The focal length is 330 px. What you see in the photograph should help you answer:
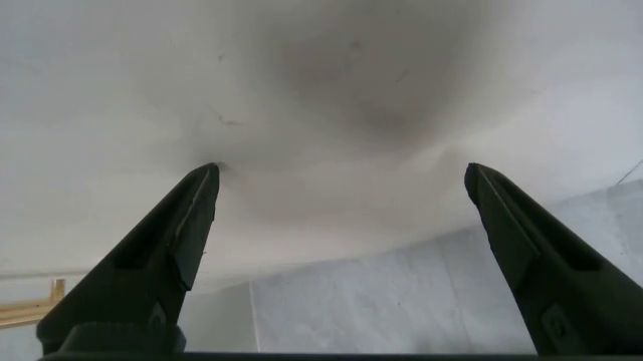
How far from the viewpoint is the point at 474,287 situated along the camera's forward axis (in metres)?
0.604

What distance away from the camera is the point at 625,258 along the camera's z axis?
19.37 inches

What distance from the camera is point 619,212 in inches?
19.61

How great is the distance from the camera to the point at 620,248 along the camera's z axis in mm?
495

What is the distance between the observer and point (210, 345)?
749 millimetres

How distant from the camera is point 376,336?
715mm

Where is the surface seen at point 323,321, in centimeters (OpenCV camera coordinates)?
(0.7, 34.4, 79.6)

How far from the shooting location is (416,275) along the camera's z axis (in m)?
0.665

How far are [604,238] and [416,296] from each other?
0.328m

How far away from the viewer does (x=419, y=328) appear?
2.169 ft

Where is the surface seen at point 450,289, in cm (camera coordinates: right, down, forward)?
(25.1, 21.0, 62.7)

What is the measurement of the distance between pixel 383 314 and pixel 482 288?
0.216 metres

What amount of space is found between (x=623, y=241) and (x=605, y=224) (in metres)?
0.032

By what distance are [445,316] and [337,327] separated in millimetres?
261

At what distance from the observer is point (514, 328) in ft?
1.860

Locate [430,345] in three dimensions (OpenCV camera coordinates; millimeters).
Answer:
(220, 330, 650)
